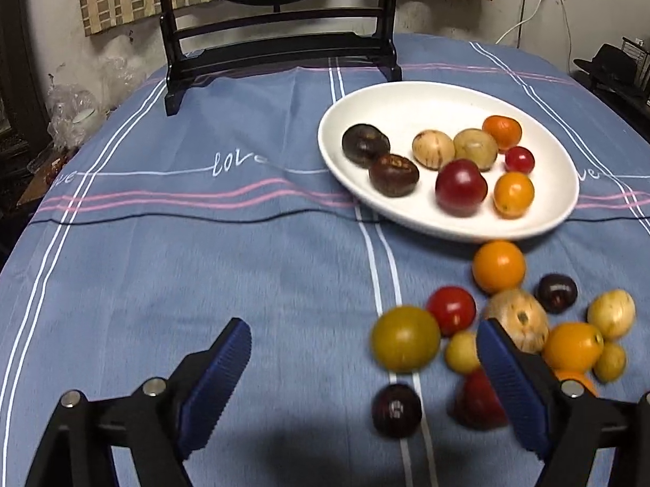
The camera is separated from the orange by 198 mm.
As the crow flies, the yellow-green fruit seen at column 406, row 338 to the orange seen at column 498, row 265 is 82 mm.
